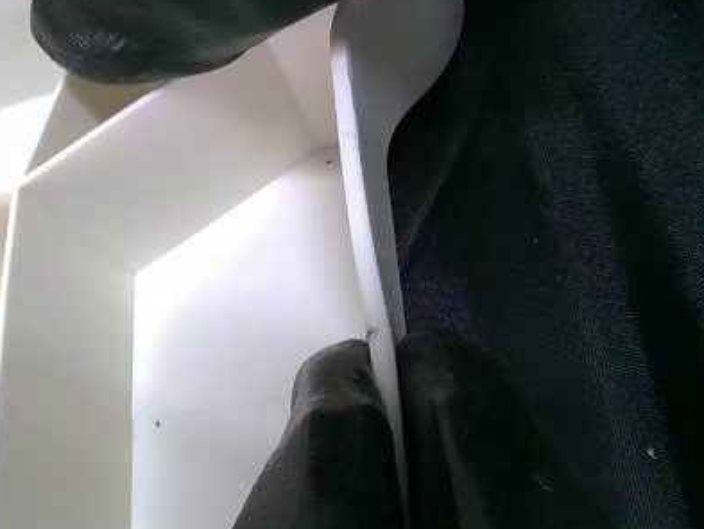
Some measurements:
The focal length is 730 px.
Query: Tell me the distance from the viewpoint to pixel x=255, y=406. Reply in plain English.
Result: From the lens, pixel x=255, y=406 is about 14.9 centimeters away.
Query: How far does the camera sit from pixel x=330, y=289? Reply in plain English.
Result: The distance from the camera to pixel x=330, y=289 is 15.1 centimeters.
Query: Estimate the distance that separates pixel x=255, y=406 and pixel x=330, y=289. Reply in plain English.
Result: In the real scene, pixel x=255, y=406 and pixel x=330, y=289 are separated by 2.8 centimeters, point to point.
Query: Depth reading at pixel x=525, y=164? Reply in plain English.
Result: From where the picture was taken, pixel x=525, y=164 is about 14.9 centimeters away.
